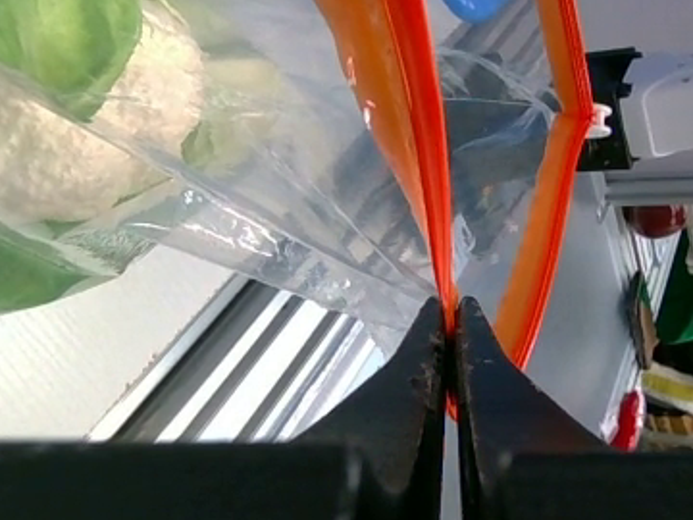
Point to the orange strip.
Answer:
(393, 43)

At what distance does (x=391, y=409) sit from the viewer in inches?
3.58

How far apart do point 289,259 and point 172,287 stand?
76 mm

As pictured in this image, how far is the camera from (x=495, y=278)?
0.649 m

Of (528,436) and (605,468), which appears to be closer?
(605,468)

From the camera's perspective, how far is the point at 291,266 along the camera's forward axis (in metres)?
0.434

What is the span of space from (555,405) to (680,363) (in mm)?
1785

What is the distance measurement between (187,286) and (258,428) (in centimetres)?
9.3

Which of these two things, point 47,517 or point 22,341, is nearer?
point 47,517

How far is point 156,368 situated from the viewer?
1.221ft

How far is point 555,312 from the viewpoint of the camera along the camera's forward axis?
2.506 feet

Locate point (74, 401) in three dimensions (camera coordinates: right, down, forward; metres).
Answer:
(-0.114, 0.059, 0.338)

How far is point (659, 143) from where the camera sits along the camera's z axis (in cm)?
49.3

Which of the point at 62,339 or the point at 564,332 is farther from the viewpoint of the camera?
the point at 564,332

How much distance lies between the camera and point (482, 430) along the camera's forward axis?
82 millimetres

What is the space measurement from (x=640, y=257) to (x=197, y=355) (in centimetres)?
78.8

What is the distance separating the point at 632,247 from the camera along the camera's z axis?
0.987 meters

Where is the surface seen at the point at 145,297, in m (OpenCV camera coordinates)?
(-0.092, 0.016, 0.364)
